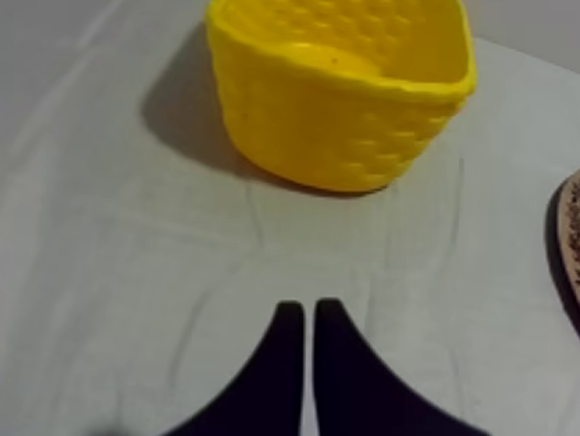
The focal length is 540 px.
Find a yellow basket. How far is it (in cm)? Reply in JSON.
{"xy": [323, 131], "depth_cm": 34.8}
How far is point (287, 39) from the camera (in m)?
0.523
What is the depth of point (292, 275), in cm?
34.3
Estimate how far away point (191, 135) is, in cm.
41.5
